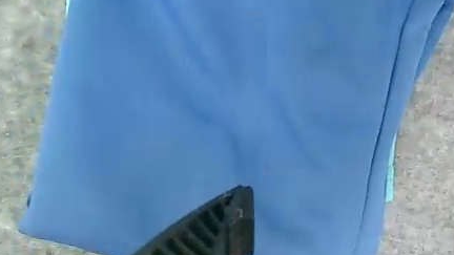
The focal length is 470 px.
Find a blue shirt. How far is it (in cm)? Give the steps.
Pixel: (249, 52)
Edges: (63, 37), (410, 91)
Size in the image = √((410 − 63)² + (91 − 37)²) = 351 px
True size ≈ 13.5 cm
Distance from the camera = focal length × true size / size in the image = 470 × 13.5 / 351 = 18.1 cm
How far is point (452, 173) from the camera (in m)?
0.251
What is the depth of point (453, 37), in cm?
23.2
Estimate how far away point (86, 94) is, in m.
0.181
